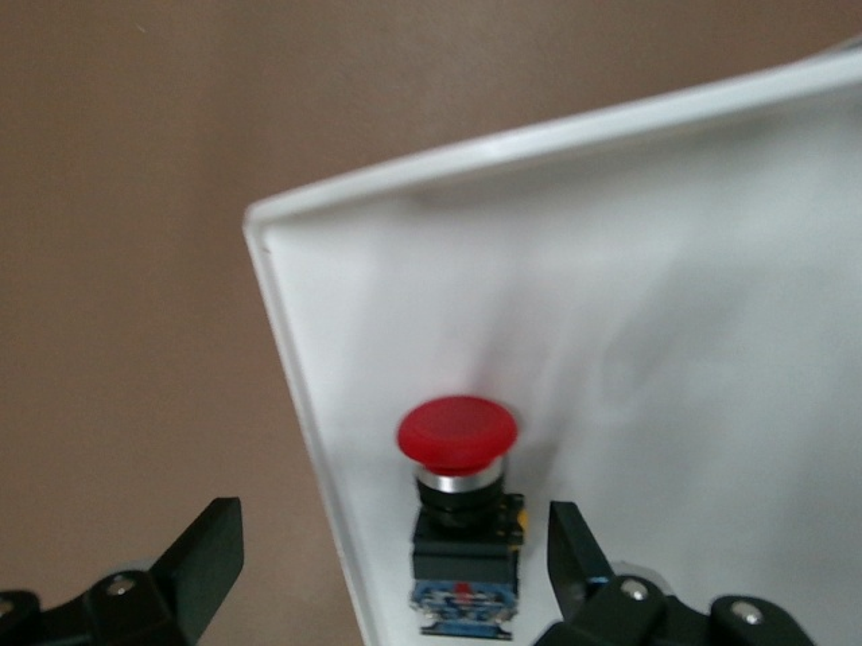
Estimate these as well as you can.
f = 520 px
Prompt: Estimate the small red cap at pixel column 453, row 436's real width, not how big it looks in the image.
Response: 0.040 meters.

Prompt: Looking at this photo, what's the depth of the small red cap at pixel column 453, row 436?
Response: 0.175 meters.

